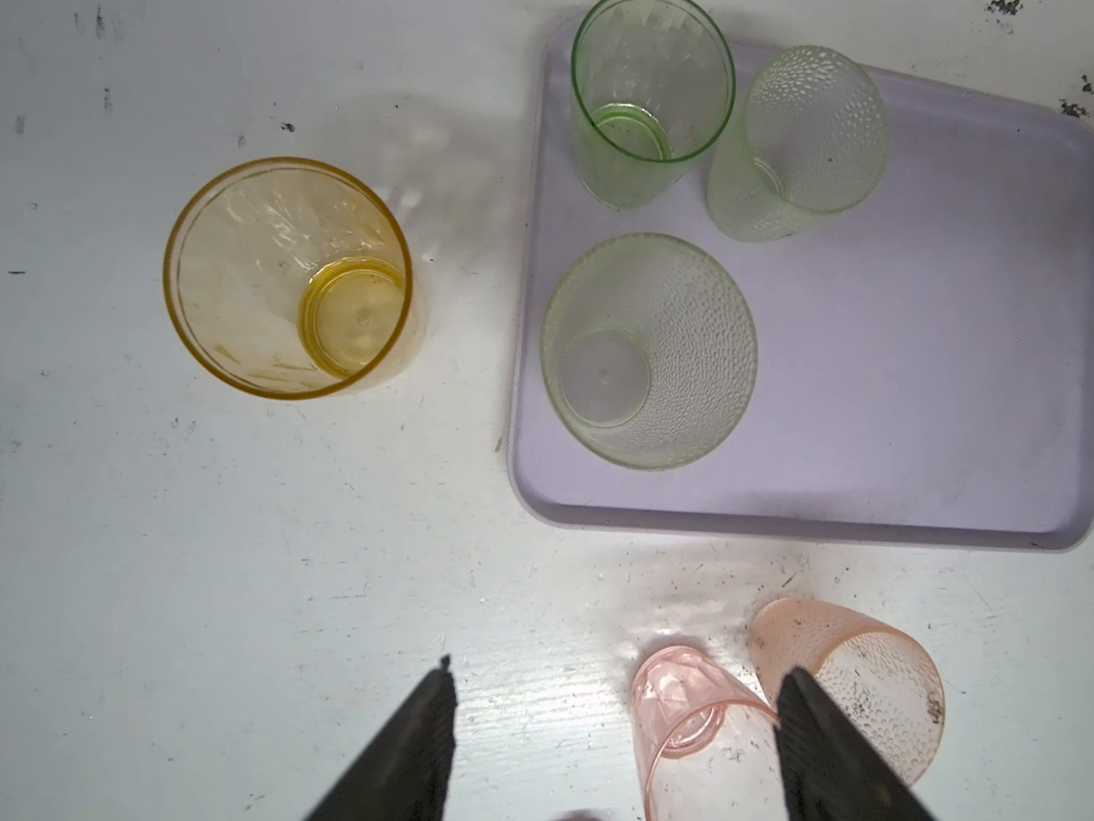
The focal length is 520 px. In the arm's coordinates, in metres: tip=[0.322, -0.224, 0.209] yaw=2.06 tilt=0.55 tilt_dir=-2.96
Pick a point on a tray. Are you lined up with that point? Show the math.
Tray: at (915, 397)
Where the gripper would land: (543, 524)
Offset right in the image ≈ 0.233 m
Offset up in the image ≈ 0.065 m
Image right, in the arm's axes = (cos(yaw), sin(yaw)) = (cos(2.06), sin(2.06)) = (-0.470, 0.883)
Image up, in the arm's axes = (-sin(yaw), cos(yaw)) = (-0.883, -0.470)
Move = offset right × image right + offset up × image up = 0.233 × (-0.470, 0.883) + 0.065 × (-0.883, -0.470) = (-0.167, 0.175) m
Target = tip + move = (0.322, -0.224) + (-0.167, 0.175) = (0.155, -0.049) m
Distance to move = √((-0.167)² + 0.175²) = 0.242 m
Lined up (within 0.02 m)? 0.242 ≥ 0.02, so no
